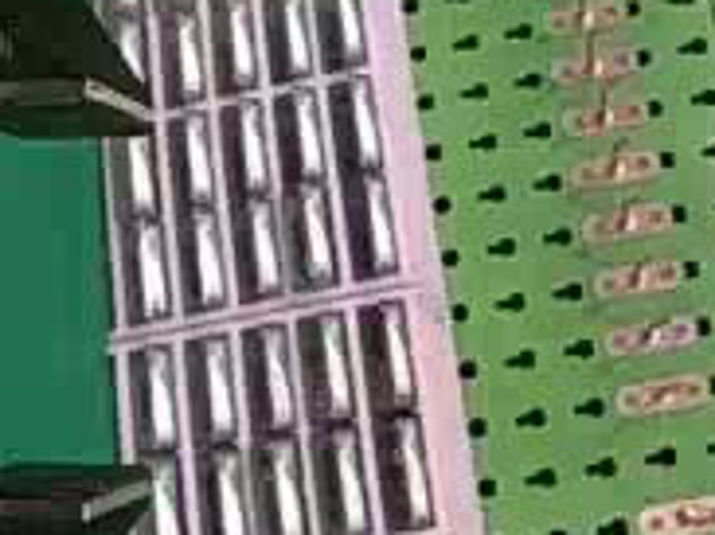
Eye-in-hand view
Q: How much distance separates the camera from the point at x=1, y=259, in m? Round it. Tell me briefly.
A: The camera is separated from the point at x=1, y=259 by 0.55 m.
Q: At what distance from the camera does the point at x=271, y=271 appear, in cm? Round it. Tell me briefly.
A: The depth of the point at x=271, y=271 is 61 cm.
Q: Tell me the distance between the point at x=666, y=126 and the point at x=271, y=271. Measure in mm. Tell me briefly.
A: A string stretched from the point at x=666, y=126 to the point at x=271, y=271 would measure 364 mm.
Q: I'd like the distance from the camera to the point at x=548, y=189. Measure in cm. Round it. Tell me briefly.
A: Relative to the camera, the point at x=548, y=189 sits at a depth of 74 cm.
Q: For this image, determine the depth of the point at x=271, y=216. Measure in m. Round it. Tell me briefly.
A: The range from the camera to the point at x=271, y=216 is 0.62 m.
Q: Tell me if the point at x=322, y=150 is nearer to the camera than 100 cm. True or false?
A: true
